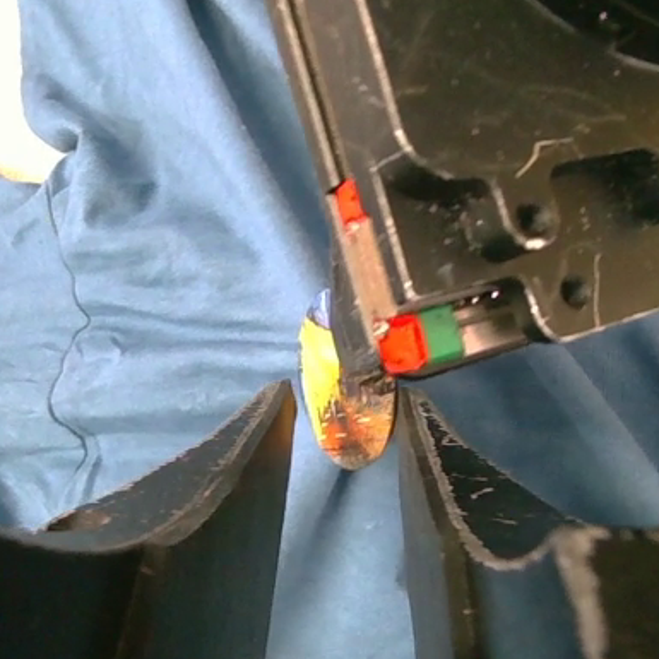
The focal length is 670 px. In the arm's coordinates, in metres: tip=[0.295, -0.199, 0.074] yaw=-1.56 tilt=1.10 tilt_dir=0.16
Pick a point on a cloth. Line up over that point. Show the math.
Cloth: at (33, 343)
Where the gripper would land: (349, 403)
Error right in the picture ≈ -0.149 m
Error up in the picture ≈ 0.030 m
Picture right, in the arm's axes = (cos(yaw), sin(yaw)) = (cos(-1.56), sin(-1.56)) = (0.011, -1.000)
Picture up, in the arm's axes = (-sin(yaw), cos(yaw)) = (1.000, 0.011)
Move = error right × picture right + error up × picture up = -0.149 × (0.011, -1.000) + 0.030 × (1.000, 0.011) = (0.028, 0.149) m
Goal = tip + move = (0.295, -0.199) + (0.028, 0.149) = (0.323, -0.050) m
Length of the move = √(0.028² + 0.149²) = 0.152 m
Lined up before the move (within 0.02 m)? 0.152 ≥ 0.02, so no
